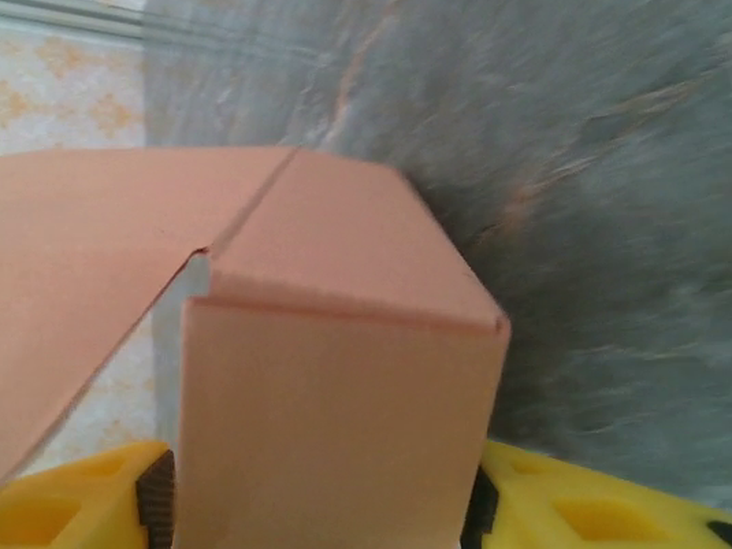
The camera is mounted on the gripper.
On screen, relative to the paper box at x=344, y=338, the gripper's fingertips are lower.
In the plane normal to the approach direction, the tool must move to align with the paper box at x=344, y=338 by 0.4 centimetres right and 3.1 centimetres up.
